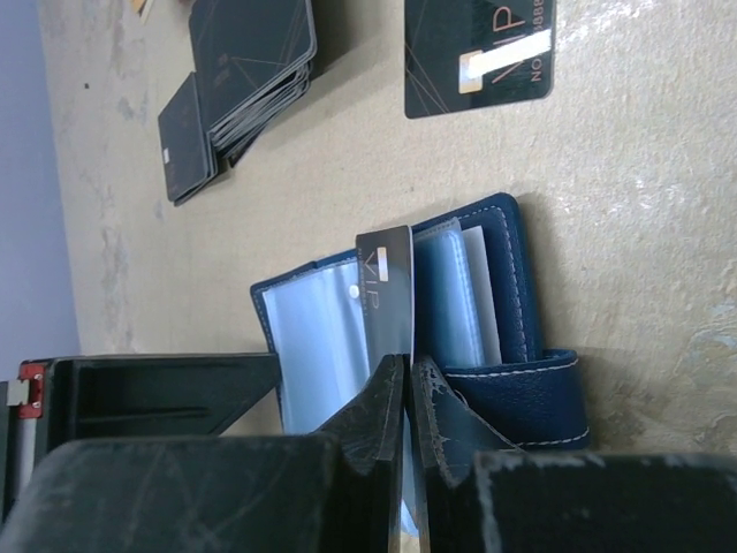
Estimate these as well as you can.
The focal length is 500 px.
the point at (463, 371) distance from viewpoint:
5 inches
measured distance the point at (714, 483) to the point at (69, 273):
31 inches
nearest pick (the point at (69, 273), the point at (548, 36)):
the point at (548, 36)
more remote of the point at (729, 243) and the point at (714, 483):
the point at (729, 243)
